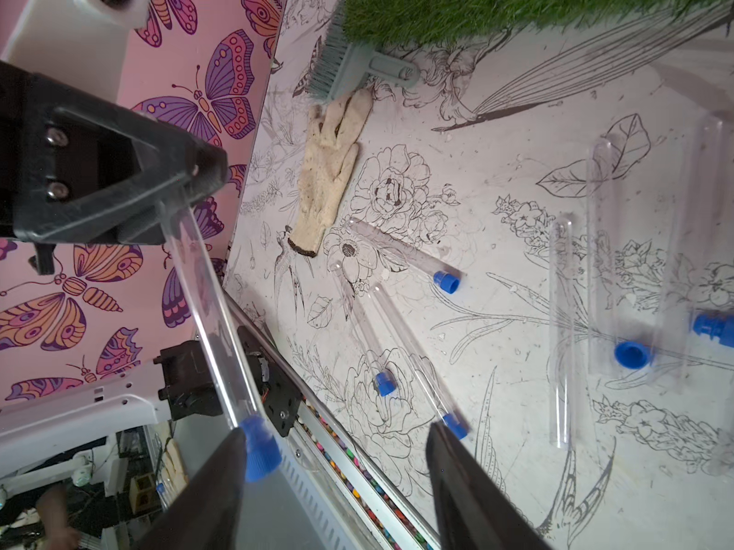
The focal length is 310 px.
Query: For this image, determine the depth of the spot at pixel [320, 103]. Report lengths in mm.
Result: The camera is 446 millimeters from the spot at pixel [320, 103].
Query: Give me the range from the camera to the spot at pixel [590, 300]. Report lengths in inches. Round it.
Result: 9 inches, roughly.
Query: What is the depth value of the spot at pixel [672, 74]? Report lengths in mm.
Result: It's roughly 212 millimeters from the lens.
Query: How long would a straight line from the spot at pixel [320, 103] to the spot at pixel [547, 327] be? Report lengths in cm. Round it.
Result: Straight line: 39 centimeters.
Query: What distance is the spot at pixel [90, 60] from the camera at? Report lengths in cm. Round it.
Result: Approximately 14 centimeters.
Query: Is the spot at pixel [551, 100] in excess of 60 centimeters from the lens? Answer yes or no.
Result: No.
